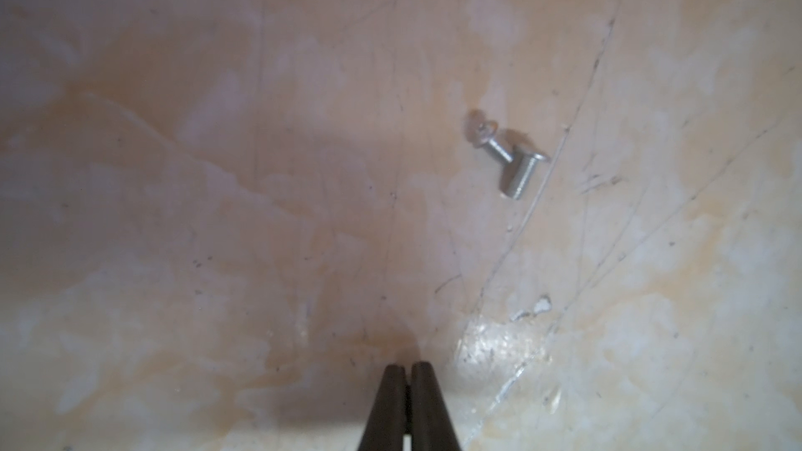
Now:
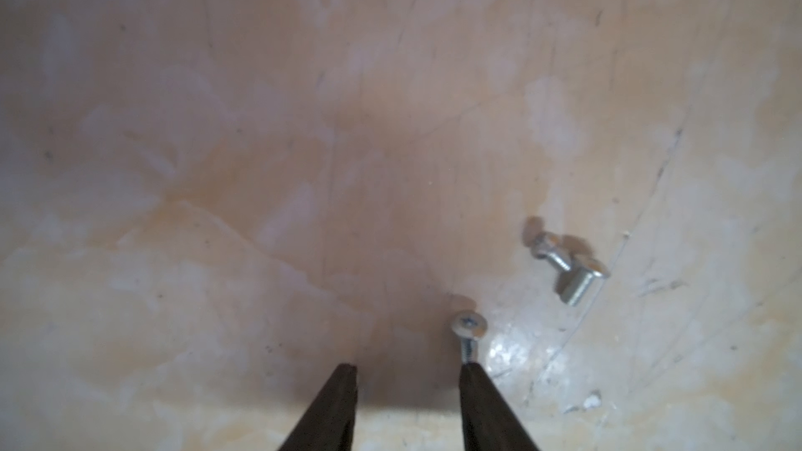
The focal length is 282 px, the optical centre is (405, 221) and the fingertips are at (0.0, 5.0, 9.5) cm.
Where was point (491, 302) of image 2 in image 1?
[437, 202]
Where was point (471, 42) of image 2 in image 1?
out of view
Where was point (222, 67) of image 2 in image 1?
out of view
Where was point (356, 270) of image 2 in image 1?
[291, 171]
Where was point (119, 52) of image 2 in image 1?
out of view
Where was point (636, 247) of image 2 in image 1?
[576, 142]
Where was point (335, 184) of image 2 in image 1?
[264, 73]
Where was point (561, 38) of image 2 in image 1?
out of view
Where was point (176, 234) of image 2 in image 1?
[80, 131]
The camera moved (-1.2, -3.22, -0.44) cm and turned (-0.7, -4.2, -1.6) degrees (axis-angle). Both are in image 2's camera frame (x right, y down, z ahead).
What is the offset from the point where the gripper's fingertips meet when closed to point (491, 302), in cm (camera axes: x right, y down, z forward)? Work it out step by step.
In image 1: (437, 202)
Lens distortion: small
Without the rotation = (437, 202) rotated by (0.7, 4.2, 1.6) degrees = (459, 200)
Disparity in y = 200 - 302 = -102 px
Pixels from centre = 200 - 221 = -21 px
Depth = (focal length * move down - pixels from centre * move ahead) / disparity = (282 * (-3.22) - (-21) * (-0.44)) / (-102) = (-908.04 - 9.24) / (-102) = -917.28 / (-102) = 9.0 cm
Right of the camera ~ 2.7 cm
Down from the camera ~ 2.4 cm
Offset = (right, down, depth) - fingertips = (2.7, 2.4, 9.0) - (0.0, 5.0, 9.5) = (2.7, -2.6, -0.5) cm
Would the fingertips close on that exact spot? no
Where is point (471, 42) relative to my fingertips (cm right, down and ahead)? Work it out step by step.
In image 1: out of view, so can't triangulate
Estimated depth ~ 8.4 cm
Right of the camera ~ 2.0 cm
Down from the camera ~ -5.0 cm
Offset = (right, down, depth) - fingertips = (2.0, -5.0, 8.4) - (0.0, 5.0, 9.5) = (2.0, -10.0, -1.1) cm
Would the fingertips close on that exact spot? no
